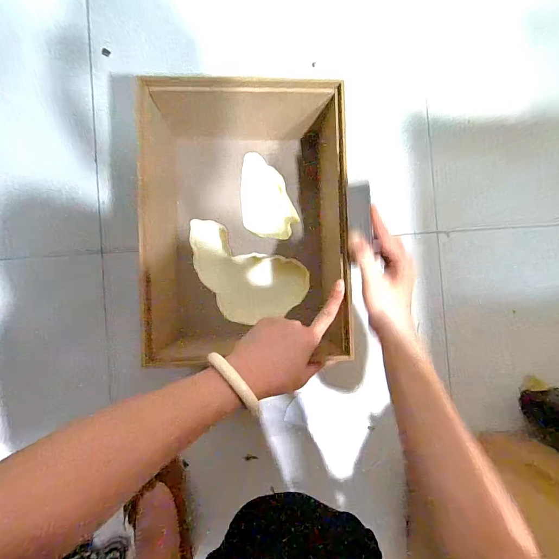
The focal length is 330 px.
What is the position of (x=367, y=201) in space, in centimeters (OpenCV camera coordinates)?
(9.7, -8.7, 36.9)

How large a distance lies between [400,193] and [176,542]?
66.7 centimetres

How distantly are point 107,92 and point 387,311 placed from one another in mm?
581

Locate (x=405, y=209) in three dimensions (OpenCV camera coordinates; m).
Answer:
(0.225, -0.125, 0.595)

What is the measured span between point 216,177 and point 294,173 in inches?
4.97

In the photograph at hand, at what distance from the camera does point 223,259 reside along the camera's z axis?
1.829 ft

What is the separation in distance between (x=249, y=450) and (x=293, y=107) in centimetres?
57.3

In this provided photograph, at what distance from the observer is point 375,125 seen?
0.617 m

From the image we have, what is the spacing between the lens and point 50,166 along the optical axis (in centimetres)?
63.5

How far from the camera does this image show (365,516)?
0.556 meters

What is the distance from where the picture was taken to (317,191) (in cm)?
52.5

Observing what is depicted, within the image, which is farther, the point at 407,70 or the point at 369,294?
the point at 407,70

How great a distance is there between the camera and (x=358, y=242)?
0.369 m

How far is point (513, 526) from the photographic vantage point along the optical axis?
0.943ft

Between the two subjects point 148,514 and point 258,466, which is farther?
point 258,466

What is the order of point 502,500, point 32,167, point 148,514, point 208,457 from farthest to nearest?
point 32,167
point 208,457
point 148,514
point 502,500

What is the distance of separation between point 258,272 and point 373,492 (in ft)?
1.384

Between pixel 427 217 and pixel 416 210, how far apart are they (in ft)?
0.085

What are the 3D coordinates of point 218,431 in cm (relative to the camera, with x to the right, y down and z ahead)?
(-10.5, 26.2, 57.4)

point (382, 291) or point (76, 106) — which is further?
point (76, 106)

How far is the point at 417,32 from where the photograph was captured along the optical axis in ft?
2.299

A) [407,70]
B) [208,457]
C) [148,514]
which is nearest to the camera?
[148,514]

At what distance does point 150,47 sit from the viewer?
60.3 cm
